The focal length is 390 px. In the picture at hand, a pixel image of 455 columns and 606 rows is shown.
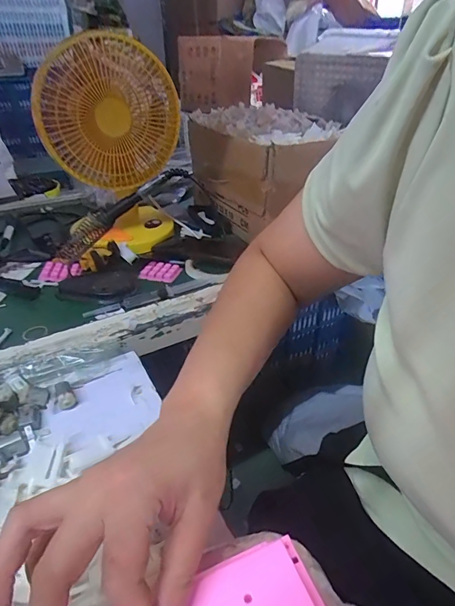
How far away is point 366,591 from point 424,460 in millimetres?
205

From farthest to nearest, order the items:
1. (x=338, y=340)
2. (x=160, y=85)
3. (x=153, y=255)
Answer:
1. (x=338, y=340)
2. (x=153, y=255)
3. (x=160, y=85)

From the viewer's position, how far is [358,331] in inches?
52.27

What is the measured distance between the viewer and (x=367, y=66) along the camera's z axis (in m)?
1.023

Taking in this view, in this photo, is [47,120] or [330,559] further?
[47,120]

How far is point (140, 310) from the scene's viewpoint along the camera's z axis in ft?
1.742

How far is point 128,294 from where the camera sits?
0.577 metres

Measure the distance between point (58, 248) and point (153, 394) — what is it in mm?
378

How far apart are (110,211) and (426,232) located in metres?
0.414

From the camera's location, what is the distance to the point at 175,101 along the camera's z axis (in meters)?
0.628

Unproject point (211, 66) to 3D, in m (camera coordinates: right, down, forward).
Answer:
(-0.074, -1.058, 1.738)

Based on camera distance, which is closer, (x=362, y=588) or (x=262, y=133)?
(x=362, y=588)

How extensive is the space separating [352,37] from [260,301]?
1.109 metres

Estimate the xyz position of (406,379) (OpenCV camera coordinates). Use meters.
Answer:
(0.113, 0.048, 0.246)

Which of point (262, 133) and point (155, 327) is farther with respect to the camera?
point (262, 133)

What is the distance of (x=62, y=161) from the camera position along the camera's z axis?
1.933ft

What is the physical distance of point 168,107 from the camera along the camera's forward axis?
2.066 feet

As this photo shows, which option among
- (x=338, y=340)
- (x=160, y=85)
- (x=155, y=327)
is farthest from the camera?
(x=338, y=340)

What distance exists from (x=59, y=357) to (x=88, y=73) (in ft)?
1.392

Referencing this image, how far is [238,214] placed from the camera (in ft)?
2.388

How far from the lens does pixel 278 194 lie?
63.8 cm

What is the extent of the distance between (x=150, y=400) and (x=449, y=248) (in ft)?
1.027

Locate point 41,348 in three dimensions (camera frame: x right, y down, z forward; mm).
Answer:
(-222, 55, 466)
